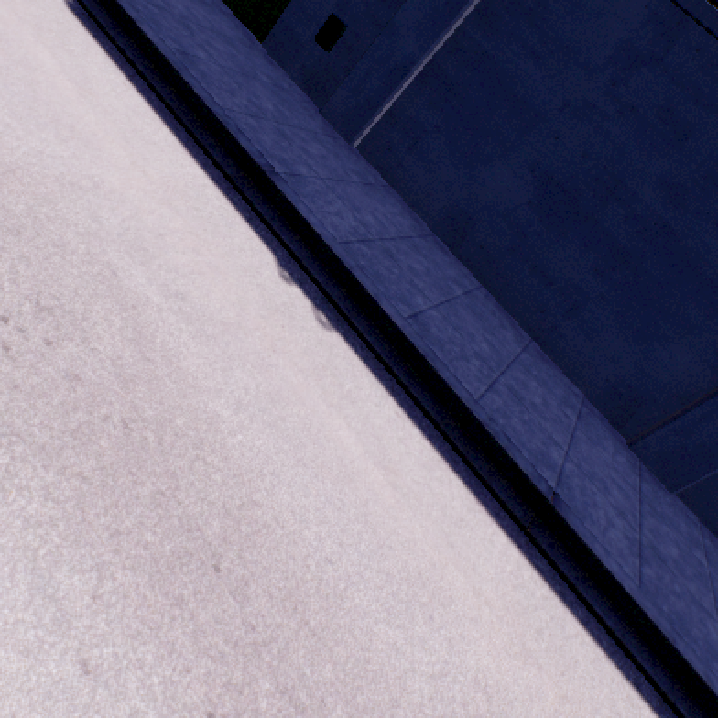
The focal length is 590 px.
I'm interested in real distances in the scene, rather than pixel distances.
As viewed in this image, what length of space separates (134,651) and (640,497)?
7.92 m

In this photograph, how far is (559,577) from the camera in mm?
6241

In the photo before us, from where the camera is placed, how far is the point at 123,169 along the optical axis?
17.5ft

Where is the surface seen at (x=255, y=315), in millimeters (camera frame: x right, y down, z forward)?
(-983, -407, 5339)

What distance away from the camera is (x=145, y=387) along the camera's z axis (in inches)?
149

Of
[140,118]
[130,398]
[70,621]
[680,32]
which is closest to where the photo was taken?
[70,621]

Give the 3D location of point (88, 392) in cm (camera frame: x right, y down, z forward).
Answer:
(-167, 21, 342)

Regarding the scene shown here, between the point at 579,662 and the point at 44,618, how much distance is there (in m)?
4.65

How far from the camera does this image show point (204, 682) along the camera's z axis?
2.87m

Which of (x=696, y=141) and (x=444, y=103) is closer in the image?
(x=696, y=141)

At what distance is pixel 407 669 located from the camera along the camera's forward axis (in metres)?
3.94

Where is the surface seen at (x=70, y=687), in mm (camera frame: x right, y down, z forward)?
(-1238, 1400, 2414)

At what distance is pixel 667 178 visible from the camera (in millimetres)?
9415

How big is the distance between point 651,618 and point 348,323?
4.21m

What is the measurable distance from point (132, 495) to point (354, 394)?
2.80 m

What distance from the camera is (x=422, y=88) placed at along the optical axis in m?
10.5

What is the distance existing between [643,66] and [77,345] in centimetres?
926

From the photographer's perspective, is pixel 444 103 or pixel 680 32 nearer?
pixel 680 32

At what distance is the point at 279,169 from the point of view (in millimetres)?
7506

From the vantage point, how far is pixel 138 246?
4722 millimetres

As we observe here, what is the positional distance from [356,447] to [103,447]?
2.38 meters

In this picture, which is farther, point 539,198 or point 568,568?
point 539,198

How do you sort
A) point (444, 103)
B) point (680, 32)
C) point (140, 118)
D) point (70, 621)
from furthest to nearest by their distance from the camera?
point (444, 103), point (680, 32), point (140, 118), point (70, 621)
